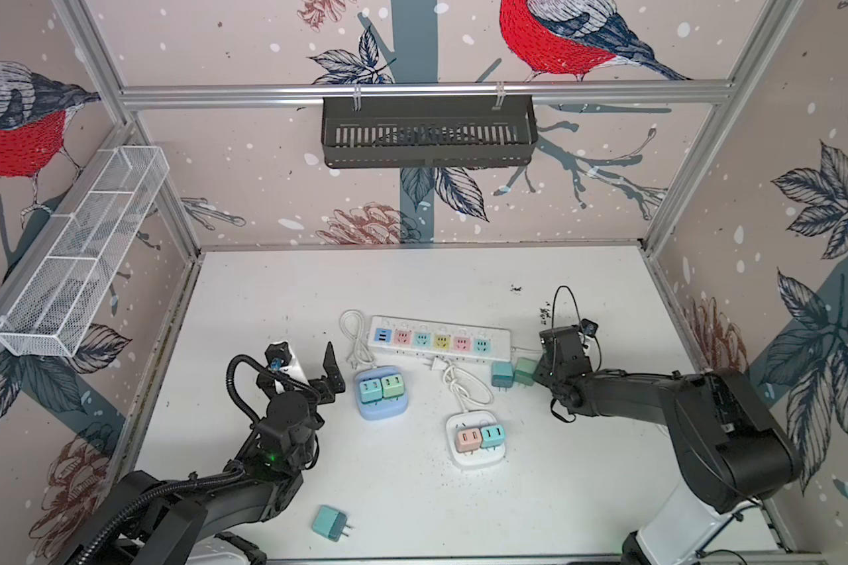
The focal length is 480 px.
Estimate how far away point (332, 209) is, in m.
1.196
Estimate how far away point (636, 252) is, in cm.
122.9
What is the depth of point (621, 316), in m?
1.081
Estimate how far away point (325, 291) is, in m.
1.143
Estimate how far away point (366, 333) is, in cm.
104.1
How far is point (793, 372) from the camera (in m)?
0.811
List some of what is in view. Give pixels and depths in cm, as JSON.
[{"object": "green charger", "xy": [390, 386], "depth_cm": 90.4}, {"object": "white square power strip", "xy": [475, 437], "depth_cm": 83.2}, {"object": "blue square power strip", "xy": [393, 409], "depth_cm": 93.1}, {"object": "teal charger near strip", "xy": [503, 375], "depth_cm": 97.0}, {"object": "pink charger plug", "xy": [468, 440], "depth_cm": 83.0}, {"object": "teal charger", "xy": [370, 389], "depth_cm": 89.4}]
